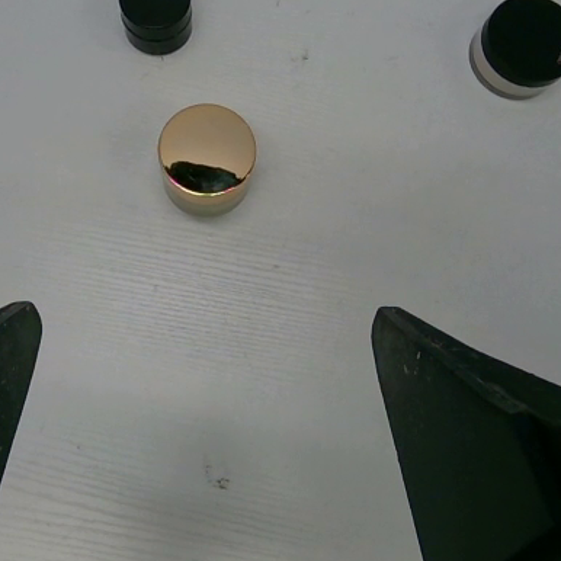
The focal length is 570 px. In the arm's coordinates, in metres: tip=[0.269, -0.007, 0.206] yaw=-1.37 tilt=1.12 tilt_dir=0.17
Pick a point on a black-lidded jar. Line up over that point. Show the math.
Black-lidded jar: at (525, 44)
Spot straight below the gripper: (198, 358)
Offset right in the picture ≈ 0.205 m
Offset up in the picture ≈ 0.194 m
Picture right, in the arm's axes = (cos(yaw), sin(yaw)) = (cos(-1.37), sin(-1.37)) = (0.199, -0.980)
Picture up, in the arm's axes = (-sin(yaw), cos(yaw)) = (0.980, 0.199)
Move = offset right · picture right + offset up · picture up = 0.205 · (0.199, -0.980) + 0.194 · (0.980, 0.199) = (0.231, -0.162) m
Target = tip + move = (0.269, -0.007) + (0.231, -0.162) = (0.500, -0.169) m
Length of the move = √(0.231² + (-0.162)²) = 0.282 m
Lined up to begin with (within 0.02 m)? 0.282 ≥ 0.02, so no
